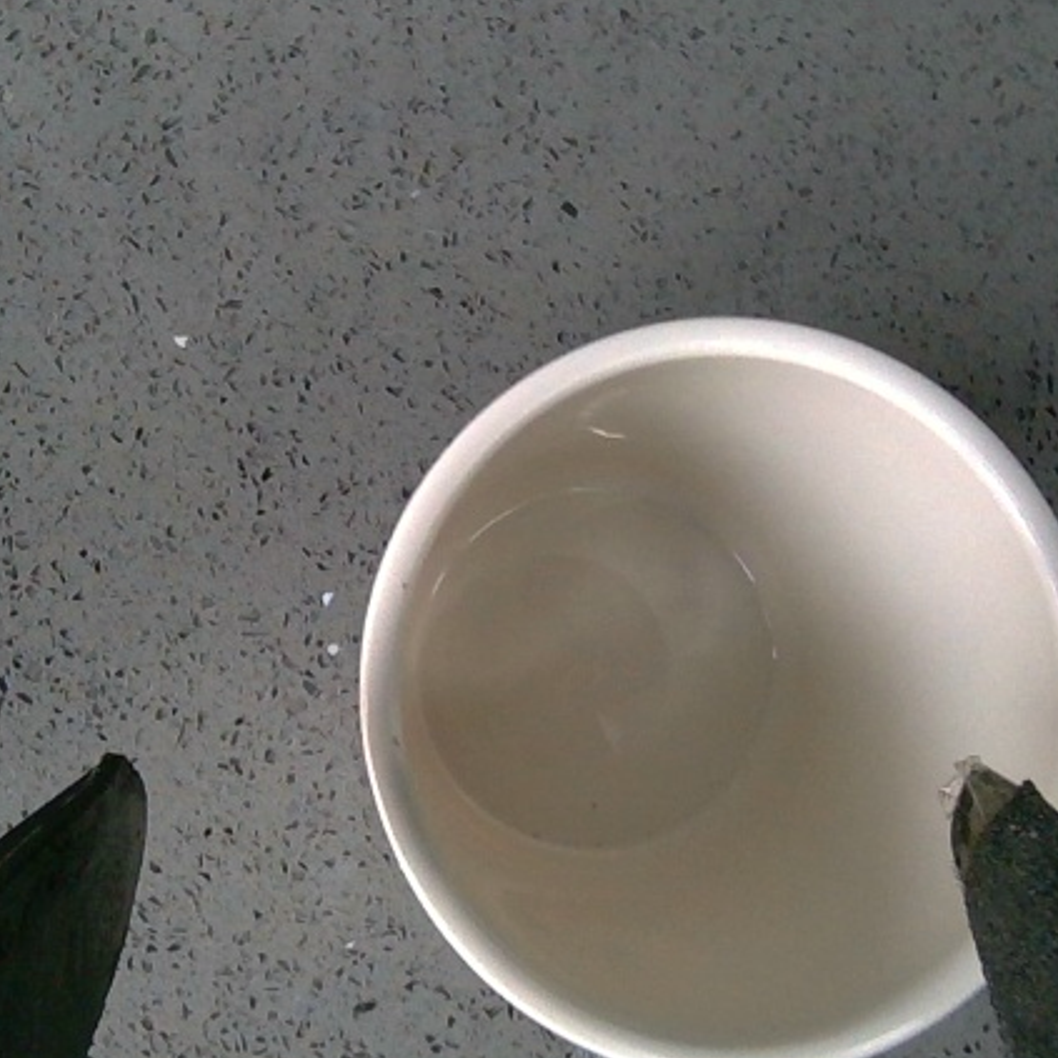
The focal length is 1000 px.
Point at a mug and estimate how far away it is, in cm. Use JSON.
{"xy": [711, 596], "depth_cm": 20.5}
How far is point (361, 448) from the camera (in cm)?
20.6
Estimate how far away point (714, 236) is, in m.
0.21
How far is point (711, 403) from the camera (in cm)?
14.3
